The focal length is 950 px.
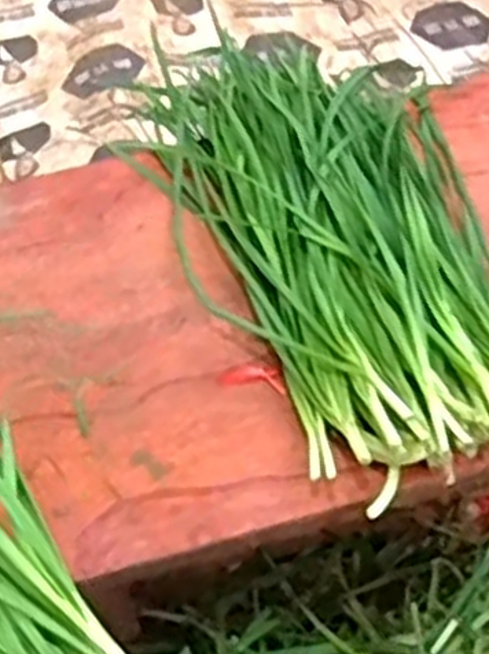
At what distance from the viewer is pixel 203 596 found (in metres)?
0.89

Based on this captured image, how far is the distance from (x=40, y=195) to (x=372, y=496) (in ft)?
1.27

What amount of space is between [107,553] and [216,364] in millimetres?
158

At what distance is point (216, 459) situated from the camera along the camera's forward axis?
2.184 ft

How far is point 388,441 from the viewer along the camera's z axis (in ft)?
2.07

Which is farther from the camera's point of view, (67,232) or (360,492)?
(67,232)

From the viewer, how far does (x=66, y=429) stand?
0.68 m

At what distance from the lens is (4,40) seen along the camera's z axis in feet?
4.61

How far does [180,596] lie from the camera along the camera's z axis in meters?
0.88

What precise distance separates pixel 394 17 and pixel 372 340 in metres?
0.91

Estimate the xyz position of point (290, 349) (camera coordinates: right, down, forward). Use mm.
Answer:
(32, 15, 675)

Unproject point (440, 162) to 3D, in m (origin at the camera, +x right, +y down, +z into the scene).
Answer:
(0.167, -0.141, 0.816)

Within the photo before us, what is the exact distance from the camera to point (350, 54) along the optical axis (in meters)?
1.37

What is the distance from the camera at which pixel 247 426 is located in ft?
2.23

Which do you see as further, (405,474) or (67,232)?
(67,232)

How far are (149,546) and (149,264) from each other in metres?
0.24

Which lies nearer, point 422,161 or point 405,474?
point 405,474

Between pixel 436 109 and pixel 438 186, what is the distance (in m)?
0.10

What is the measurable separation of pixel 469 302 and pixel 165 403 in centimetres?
22.7

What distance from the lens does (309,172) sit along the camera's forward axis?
0.76m

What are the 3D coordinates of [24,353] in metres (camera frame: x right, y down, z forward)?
(-0.167, 0.020, 0.714)
